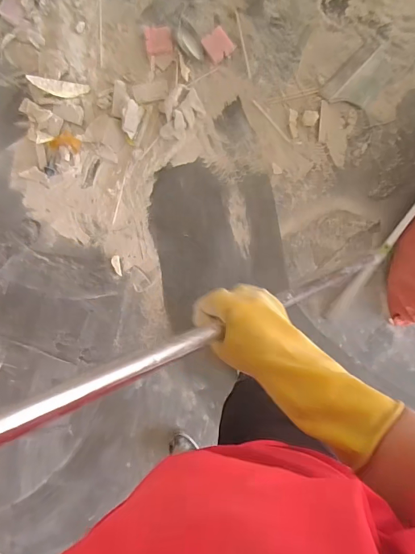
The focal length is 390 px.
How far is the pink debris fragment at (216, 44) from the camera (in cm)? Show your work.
Edges: (209, 33), (226, 57)
Physical span: about 8.1 cm
Span in the image = sqrt((226 - 209)^2 + (57 - 33)^2) = 29 px
Distance from the camera = focal length * physical span / span in the image = 390 * 8.1 / 29 = 108.9 cm
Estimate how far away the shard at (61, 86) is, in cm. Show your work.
Edges: (26, 79), (90, 90)
Physical span: about 18.5 cm
Span in the image = sqrt((90 - 26)^2 + (90 - 79)^2) = 65 px
Distance from the camera = focal length * physical span / span in the image = 390 * 18.5 / 65 = 111.0 cm
